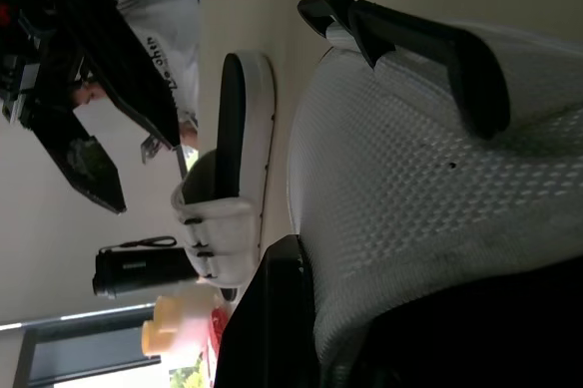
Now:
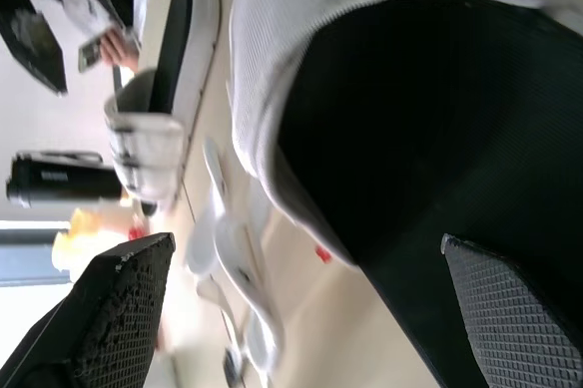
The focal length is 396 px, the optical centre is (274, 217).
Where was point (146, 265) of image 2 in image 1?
on the gripper
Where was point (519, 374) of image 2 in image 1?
on the gripper
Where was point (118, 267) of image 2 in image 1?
on the gripper
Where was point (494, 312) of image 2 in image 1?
on the gripper
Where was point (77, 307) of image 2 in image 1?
on the gripper
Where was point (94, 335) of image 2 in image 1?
on the gripper
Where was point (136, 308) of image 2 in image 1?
on the gripper
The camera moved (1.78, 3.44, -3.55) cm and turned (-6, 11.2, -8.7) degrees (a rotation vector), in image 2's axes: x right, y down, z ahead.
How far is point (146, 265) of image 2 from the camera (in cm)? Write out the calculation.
Same point in image 1: it moves with the camera, so can't triangulate
Depth by eye ≈ 7.9 cm
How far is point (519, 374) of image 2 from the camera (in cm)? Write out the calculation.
Same point in image 1: it moves with the camera, so can't triangulate
Depth by eye ≈ 6.9 cm
